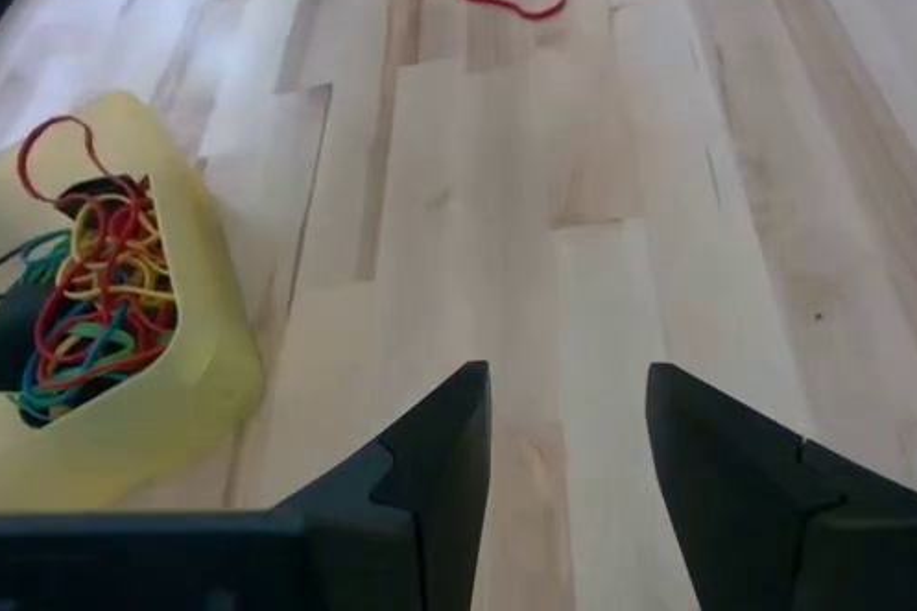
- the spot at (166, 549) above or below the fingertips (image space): below
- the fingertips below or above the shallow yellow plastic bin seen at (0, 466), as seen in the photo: above
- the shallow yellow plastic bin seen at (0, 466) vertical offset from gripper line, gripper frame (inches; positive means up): -2.9
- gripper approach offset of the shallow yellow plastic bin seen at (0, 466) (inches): 3.0
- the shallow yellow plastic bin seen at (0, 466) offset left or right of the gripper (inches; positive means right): -7.5
